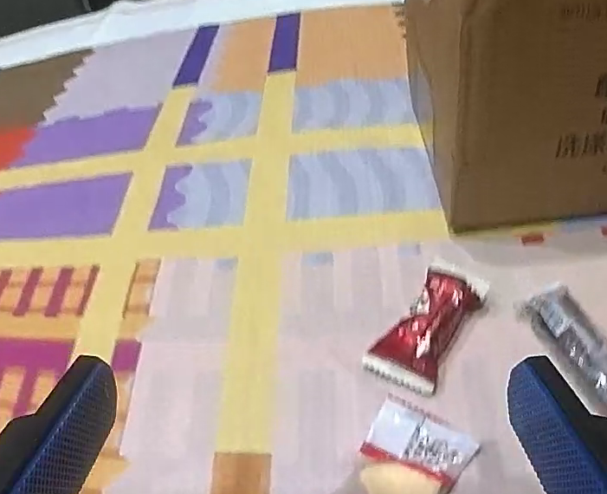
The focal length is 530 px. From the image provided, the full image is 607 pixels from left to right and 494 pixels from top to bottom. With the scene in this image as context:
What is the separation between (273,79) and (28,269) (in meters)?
0.247

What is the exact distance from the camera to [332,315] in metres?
0.260

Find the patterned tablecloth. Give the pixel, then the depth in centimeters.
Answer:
(145, 165), 37.1 centimeters

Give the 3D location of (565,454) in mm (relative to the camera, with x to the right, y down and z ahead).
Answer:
(47, 38, 84)

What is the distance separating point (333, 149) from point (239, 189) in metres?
0.069

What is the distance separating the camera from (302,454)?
0.699 ft

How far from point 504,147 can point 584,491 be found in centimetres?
19.0

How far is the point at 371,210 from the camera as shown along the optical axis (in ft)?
1.002

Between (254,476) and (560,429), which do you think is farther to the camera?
(254,476)

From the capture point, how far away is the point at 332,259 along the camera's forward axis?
284mm

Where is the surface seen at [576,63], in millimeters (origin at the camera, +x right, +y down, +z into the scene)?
(119, -78, 201)

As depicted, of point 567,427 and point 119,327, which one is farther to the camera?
point 119,327

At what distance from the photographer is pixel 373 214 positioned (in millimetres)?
303

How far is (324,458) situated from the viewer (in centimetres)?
21.1

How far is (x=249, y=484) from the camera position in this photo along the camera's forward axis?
0.676ft

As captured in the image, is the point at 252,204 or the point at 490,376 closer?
the point at 490,376

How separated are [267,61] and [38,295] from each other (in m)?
0.280

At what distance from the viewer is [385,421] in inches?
8.07
